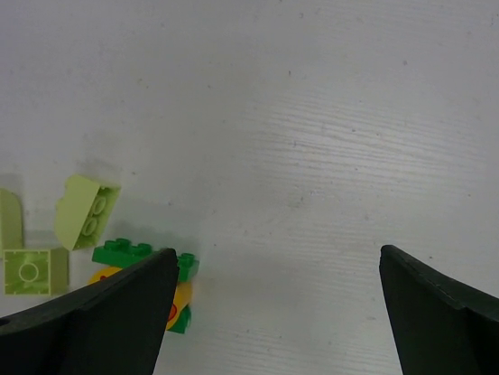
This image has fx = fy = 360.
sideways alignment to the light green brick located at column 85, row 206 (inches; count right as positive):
-5.0
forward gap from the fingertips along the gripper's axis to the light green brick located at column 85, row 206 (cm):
6.7
